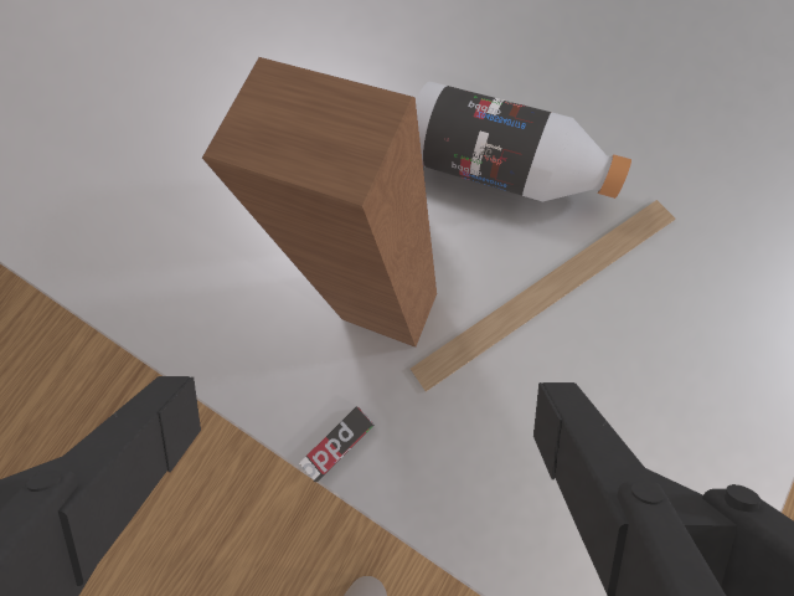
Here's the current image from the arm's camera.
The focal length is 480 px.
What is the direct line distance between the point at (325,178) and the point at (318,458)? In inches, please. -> 10 in
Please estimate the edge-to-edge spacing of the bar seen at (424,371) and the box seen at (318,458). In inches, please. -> 2 in
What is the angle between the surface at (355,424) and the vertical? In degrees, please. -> 90 degrees
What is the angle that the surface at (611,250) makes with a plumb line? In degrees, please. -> 90 degrees
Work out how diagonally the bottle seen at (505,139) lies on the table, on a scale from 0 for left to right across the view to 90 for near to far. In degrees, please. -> 22 degrees
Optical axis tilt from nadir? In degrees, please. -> 19 degrees
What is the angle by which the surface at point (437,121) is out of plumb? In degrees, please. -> 64 degrees
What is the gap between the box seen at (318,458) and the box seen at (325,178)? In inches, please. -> 2 in
